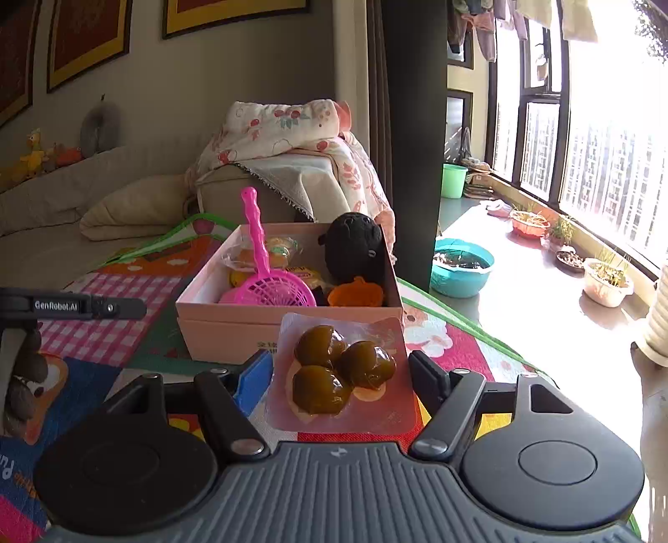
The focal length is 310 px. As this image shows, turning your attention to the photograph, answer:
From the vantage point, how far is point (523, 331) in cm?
114.2

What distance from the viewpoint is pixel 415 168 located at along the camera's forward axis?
987 mm

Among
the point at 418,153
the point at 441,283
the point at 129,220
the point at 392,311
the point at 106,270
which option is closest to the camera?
the point at 392,311

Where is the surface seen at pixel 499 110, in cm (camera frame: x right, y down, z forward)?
(186.5, -197.5, 284.5)

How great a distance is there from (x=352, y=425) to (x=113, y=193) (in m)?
1.010

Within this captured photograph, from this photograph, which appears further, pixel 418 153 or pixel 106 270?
pixel 418 153

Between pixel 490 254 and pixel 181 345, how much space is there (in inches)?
56.95

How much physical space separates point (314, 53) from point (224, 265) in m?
1.180

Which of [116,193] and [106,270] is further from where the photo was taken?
[116,193]

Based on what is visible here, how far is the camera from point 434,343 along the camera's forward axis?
31.1 cm

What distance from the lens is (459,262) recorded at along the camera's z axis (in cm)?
142.0

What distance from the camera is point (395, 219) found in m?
1.086

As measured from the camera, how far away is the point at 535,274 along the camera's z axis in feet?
5.056

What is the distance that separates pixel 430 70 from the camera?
0.829 m

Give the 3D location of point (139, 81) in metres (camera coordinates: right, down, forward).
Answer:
(-0.963, -0.967, 1.036)

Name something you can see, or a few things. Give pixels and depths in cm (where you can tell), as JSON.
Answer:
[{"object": "floral blanket", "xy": [284, 129], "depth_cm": 53.7}, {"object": "pink cardboard box", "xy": [226, 336], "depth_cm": 25.9}, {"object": "pink scoop", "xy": [267, 275], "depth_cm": 28.1}, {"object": "teal basin", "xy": [461, 267]}, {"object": "black plush toy", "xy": [355, 247], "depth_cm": 34.9}, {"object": "colourful play mat", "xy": [459, 355], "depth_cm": 30.0}]

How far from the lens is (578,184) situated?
1.831 metres

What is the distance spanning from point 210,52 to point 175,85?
221 millimetres
